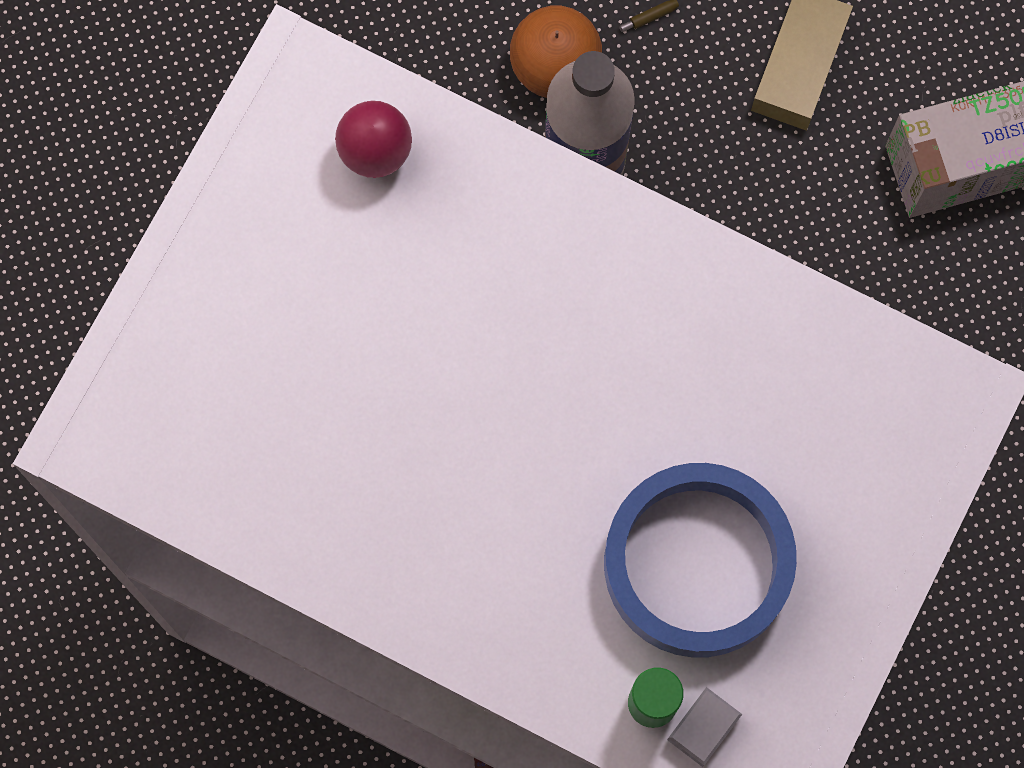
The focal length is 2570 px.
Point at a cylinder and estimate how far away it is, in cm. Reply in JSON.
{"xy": [655, 697], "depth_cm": 124.6}
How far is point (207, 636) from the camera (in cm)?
191.9
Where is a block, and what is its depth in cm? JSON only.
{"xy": [801, 60], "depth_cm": 201.1}
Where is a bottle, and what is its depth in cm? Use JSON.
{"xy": [591, 110], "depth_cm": 185.6}
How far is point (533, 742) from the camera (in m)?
1.593
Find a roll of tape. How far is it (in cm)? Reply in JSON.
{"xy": [728, 488], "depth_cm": 129.3}
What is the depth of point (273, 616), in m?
1.610
